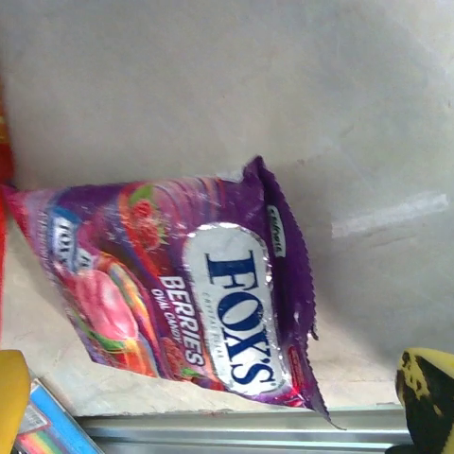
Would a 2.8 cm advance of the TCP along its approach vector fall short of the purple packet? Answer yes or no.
yes
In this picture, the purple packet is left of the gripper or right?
For the purple packet, it's left.
